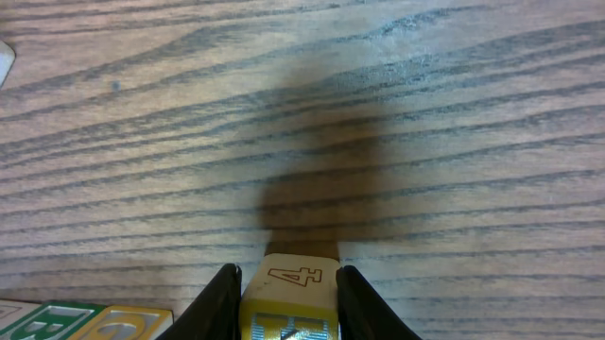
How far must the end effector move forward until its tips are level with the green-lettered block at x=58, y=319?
1.4 centimeters
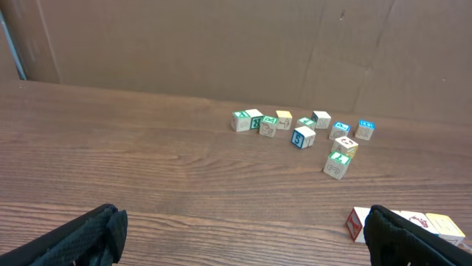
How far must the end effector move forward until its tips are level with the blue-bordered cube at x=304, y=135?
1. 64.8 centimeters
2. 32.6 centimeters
2
